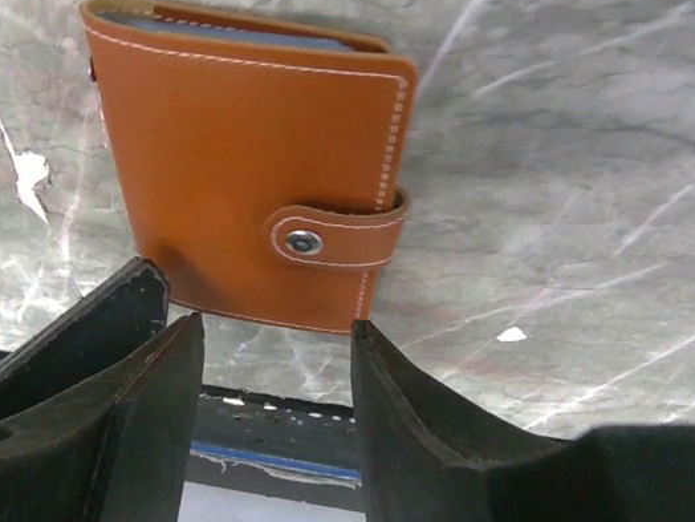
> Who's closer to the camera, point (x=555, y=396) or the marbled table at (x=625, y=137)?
marbled table at (x=625, y=137)
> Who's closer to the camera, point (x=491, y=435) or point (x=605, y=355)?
point (x=491, y=435)
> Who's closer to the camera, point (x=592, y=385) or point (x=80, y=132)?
point (x=80, y=132)
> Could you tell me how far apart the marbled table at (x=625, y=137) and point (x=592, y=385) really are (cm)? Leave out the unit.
11.9
